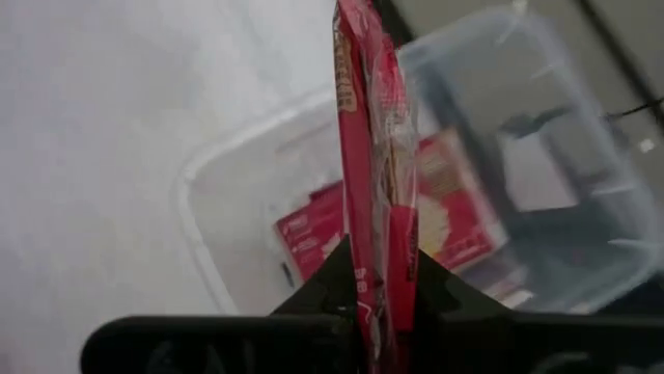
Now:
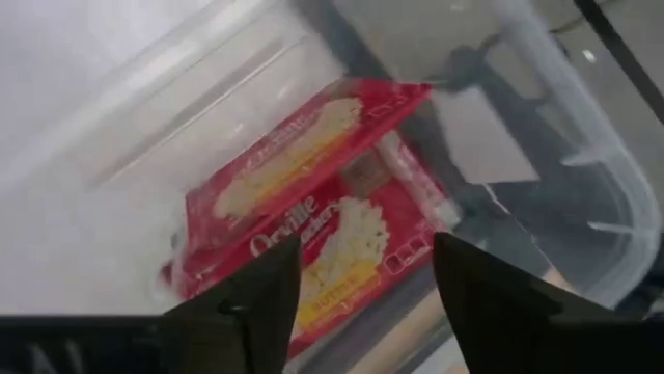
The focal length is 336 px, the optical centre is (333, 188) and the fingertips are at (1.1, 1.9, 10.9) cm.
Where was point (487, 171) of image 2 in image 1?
[535, 199]
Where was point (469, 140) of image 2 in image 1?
[525, 175]
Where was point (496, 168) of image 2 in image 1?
[543, 197]
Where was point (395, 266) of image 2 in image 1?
[452, 255]
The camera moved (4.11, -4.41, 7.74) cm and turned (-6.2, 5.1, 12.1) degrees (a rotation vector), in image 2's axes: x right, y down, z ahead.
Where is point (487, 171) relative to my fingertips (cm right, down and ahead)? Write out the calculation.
Same point in image 1: (535, 199)
Lens distortion: small
Without the rotation = (535, 199) rotated by (6.2, -5.1, -12.1) degrees = (492, 125)
Disparity in y = 125 - 171 = -46 px
Pixels from centre = 125 - 188 = -63 px
Depth = (focal length * move down - pixels from centre * move ahead) / disparity = (336 * (-4.41) - (-63) * 7.74) / (-46) = (-1481.76 - (-487.62)) / (-46) = -994.14 / (-46) = 21.6 cm
Right of the camera = (x - centre x) * depth / focal length = (487 - 333) * 21.6 / 336 = 9.9 cm
Down from the camera = (y - centre y) * depth / focal length = (171 - 188) * 21.6 / 336 = -1.1 cm
Offset = (right, down, depth) - fingertips = (9.9, -1.1, 21.6) - (1.1, 1.9, 10.9) = (8.8, -3.0, 10.7) cm
Between the fingers? no
